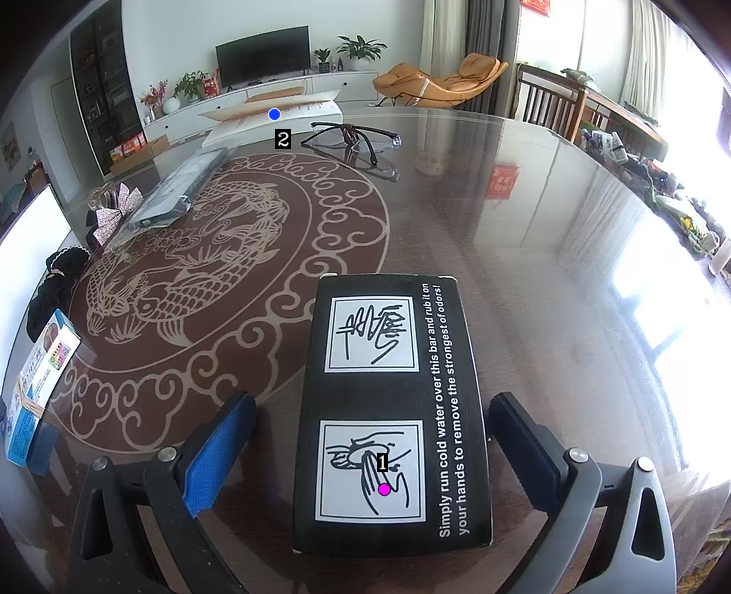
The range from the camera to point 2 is 0.33 meters.
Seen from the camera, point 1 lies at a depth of 0.07 meters.
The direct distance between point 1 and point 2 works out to 0.46 meters.
